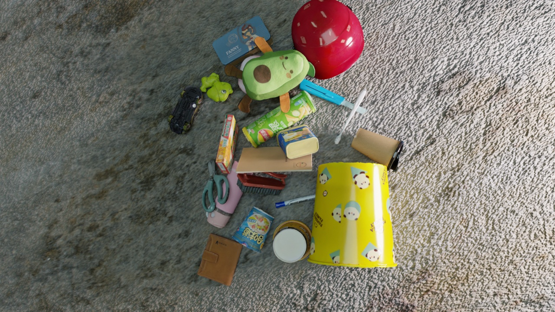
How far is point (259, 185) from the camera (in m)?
1.110
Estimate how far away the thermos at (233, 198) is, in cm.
118.5
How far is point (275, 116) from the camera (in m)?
1.132
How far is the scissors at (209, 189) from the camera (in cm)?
117.1
